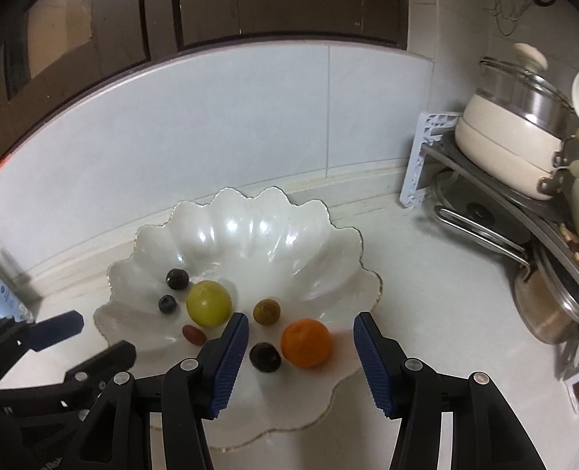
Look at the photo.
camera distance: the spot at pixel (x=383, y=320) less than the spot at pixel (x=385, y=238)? Yes
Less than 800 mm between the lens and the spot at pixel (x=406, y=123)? Yes
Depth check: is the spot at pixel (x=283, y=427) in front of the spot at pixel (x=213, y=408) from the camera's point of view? No
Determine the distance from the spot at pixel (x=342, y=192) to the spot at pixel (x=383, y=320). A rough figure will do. Approx. 206 mm
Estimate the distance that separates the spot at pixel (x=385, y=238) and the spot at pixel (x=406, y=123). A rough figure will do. Approx. 193 mm
